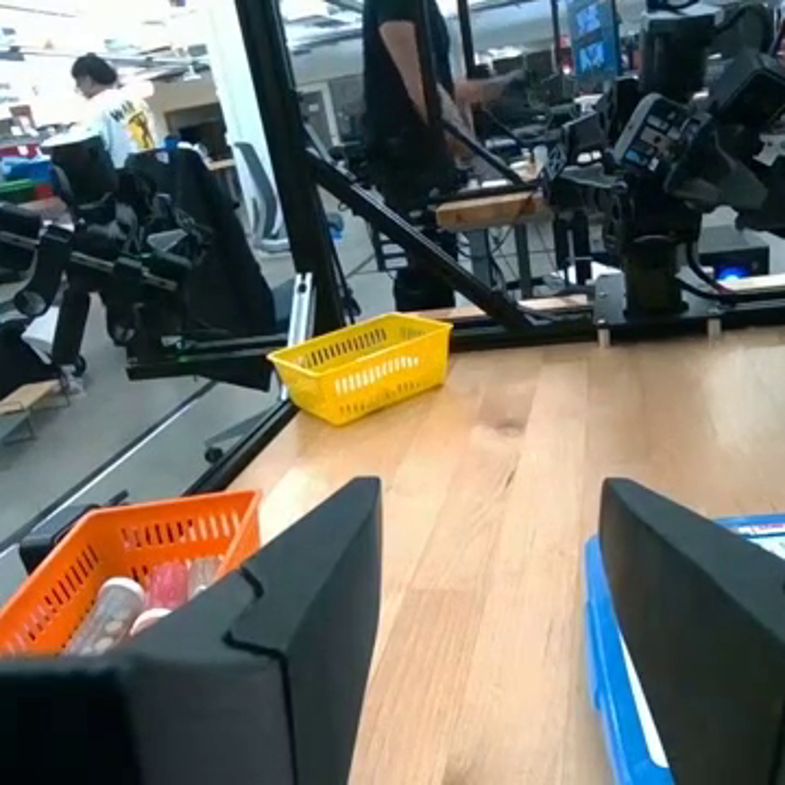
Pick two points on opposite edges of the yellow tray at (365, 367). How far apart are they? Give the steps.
True size: about 15.5 cm
Edges: (293, 393), (447, 339)
Size in the image = sqrt((447 - 293)^2 + (393 - 339)^2) = 163 px
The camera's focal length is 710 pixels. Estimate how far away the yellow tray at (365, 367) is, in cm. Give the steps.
Depth = focal length * true size / size in the image = 710 * 15.5 / 163 = 67.5 cm
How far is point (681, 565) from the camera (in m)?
0.079
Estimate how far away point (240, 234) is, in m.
2.143
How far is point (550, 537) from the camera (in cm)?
42.7
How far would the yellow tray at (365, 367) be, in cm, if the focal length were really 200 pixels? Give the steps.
Depth = focal length * true size / size in the image = 200 * 15.5 / 163 = 19.0 cm
